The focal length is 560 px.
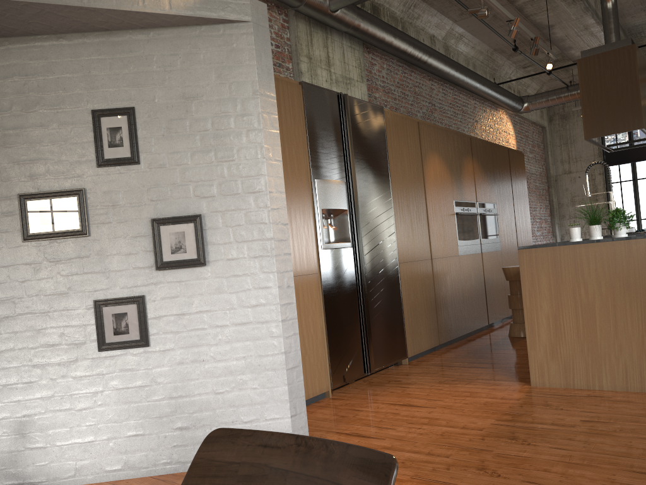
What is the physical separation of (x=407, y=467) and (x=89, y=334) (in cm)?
220

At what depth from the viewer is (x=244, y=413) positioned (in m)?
3.74

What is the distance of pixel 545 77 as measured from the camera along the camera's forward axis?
1375 centimetres

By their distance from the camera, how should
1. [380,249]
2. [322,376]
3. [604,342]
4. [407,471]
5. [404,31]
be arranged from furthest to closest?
[404,31] → [380,249] → [322,376] → [604,342] → [407,471]

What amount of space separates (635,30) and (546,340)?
9.20 metres

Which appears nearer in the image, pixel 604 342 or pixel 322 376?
pixel 604 342

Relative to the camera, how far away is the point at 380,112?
647 cm

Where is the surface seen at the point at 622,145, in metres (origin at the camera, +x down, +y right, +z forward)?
(-1.64, 4.27, 7.97)

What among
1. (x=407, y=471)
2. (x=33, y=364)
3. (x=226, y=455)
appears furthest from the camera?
(x=33, y=364)

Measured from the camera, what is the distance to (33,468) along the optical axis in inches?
143

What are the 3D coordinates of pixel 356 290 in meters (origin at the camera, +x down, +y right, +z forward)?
(0.31, 0.34, 5.79)

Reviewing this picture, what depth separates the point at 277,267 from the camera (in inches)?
149

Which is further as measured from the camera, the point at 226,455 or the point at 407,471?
the point at 407,471

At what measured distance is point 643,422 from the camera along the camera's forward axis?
3.79 metres

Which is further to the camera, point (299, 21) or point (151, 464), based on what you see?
point (299, 21)

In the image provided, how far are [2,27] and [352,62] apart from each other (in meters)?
4.94

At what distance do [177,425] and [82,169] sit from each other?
5.91 ft

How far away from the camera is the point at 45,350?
3.64 meters

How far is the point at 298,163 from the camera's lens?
5207 mm

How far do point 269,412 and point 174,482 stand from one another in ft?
2.38

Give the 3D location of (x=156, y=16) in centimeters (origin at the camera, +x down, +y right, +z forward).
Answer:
(-155, -106, 356)

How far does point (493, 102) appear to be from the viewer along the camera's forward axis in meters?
11.5

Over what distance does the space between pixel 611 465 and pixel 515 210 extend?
751cm
